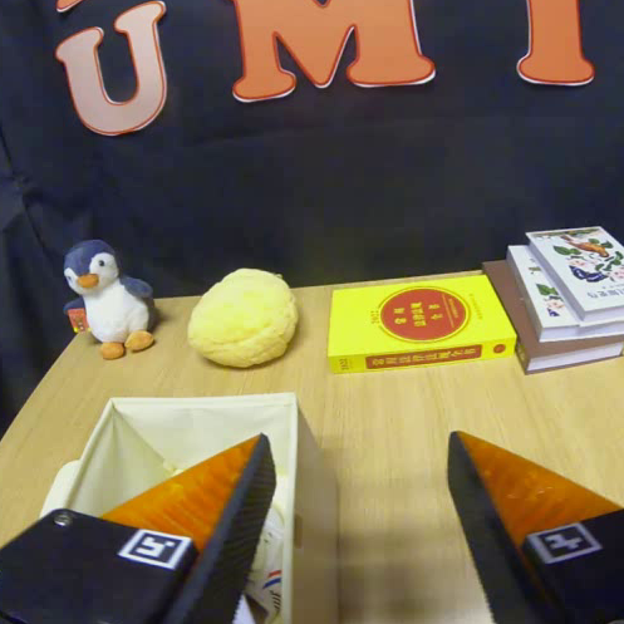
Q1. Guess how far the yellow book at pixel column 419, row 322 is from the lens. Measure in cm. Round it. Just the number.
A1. 57

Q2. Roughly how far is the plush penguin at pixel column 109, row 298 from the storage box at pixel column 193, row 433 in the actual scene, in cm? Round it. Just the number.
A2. 39

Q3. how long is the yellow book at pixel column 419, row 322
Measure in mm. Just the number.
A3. 254

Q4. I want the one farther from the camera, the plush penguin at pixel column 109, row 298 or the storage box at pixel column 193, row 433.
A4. plush penguin

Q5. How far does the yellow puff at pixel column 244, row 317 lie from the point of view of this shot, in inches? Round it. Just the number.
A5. 21

